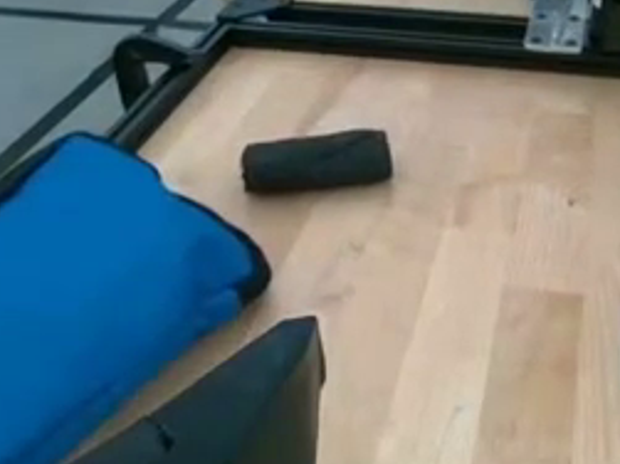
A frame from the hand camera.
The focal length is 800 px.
Q: Which is closer to where the photo was taken from, the surface at (85, 50) or the surface at (468, 20)?
A: The surface at (468, 20)
Q: With the surface at (611, 356) as zero, what's the depth of the surface at (448, 228)?
A: 10 cm
Q: From where this photo was taken, how far away is the surface at (431, 319)?
A: 48 cm
Q: For the surface at (351, 25) and the surface at (18, 159), which is farther from the camera?
A: The surface at (18, 159)
Q: Any idea how far the surface at (448, 228) is from the surface at (351, 25)?
A: 32 cm
